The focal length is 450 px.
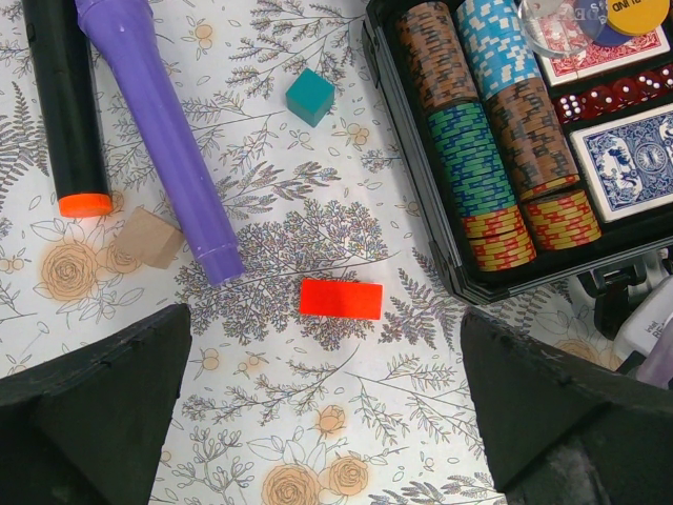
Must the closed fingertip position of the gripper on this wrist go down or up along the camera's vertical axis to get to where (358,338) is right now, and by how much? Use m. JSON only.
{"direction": "down", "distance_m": 0.040}

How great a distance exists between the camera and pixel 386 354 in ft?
1.044

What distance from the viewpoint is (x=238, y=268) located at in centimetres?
30.2

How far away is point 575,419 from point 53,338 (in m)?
0.339

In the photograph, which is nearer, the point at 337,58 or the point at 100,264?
the point at 100,264

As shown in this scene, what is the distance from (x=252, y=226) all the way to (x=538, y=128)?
203mm

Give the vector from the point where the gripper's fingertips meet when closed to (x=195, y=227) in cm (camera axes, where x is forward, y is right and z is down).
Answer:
(14.8, -8.8, -3.7)

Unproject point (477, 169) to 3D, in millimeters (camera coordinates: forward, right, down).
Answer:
(290, 90, -53)

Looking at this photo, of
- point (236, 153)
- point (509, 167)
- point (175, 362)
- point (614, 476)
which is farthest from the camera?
point (236, 153)

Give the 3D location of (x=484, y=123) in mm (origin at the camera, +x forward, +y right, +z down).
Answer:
(297, 96, -84)

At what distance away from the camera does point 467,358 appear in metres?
0.140

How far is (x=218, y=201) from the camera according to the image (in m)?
0.304

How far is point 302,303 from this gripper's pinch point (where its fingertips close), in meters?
0.159

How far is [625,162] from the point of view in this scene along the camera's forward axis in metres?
0.312

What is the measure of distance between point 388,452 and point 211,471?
0.123 metres

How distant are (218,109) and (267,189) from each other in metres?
0.072

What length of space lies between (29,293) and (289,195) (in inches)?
7.81

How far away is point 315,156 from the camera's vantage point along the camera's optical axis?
0.333 meters

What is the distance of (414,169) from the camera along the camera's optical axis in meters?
0.308

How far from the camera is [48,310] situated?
315 millimetres

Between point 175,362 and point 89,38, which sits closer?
point 175,362

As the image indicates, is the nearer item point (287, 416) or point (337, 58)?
point (287, 416)

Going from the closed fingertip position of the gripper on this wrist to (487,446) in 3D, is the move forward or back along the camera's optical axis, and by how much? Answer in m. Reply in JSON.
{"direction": "back", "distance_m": 0.026}

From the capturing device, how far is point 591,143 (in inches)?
12.36

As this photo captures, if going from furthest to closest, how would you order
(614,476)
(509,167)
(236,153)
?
(236,153) → (509,167) → (614,476)

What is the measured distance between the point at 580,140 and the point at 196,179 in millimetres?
264

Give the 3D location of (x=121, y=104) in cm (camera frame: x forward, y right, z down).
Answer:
(33.3, -16.0, -11.0)
